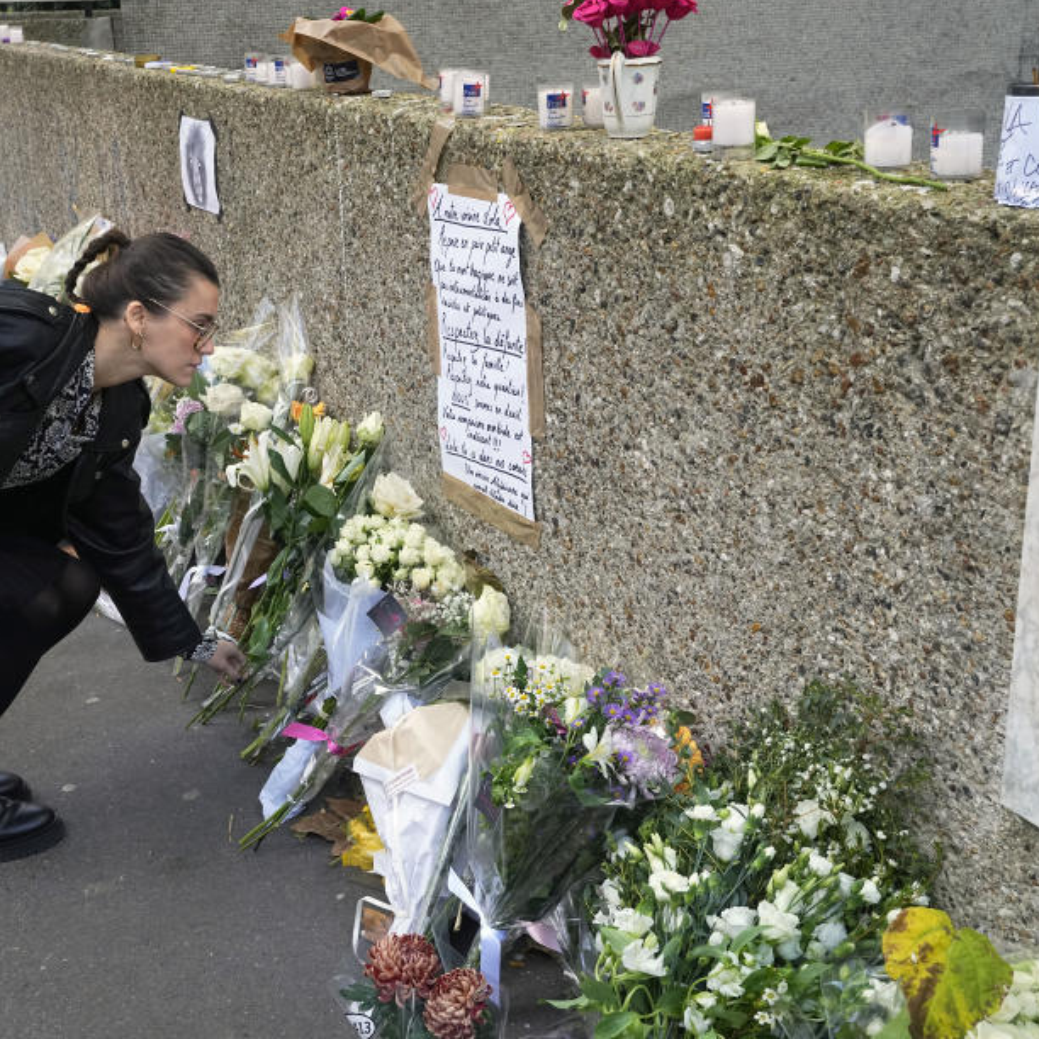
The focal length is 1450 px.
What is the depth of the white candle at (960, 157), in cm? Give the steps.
Opposite edges: (930, 153), (984, 153)
Actual span: about 7.8 cm
Span in pixels = 984 - 930 = 54 px
Distance = focal length * actual span / span in pixels = 1450 * 7.8 / 54 = 209.4 cm
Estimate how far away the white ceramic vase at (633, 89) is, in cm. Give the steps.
Opposite edges: (618, 52), (618, 138)
Actual span: about 16.5 cm
Span in pixels = 138 - 52 = 86 px
Distance = focal length * actual span / span in pixels = 1450 * 16.5 / 86 = 278.2 cm
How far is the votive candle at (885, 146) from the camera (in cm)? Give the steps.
Opposite edges: (887, 116), (887, 170)
Actual span: about 8.1 cm
Span in pixels = 170 - 116 = 54 px
Distance = focal length * actual span / span in pixels = 1450 * 8.1 / 54 = 217.5 cm
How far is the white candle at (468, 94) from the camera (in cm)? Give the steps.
Opposite edges: (470, 71), (470, 117)
Actual span: about 10.4 cm
Span in pixels = 117 - 71 = 46 px
Distance = focal length * actual span / span in pixels = 1450 * 10.4 / 46 = 327.8 cm
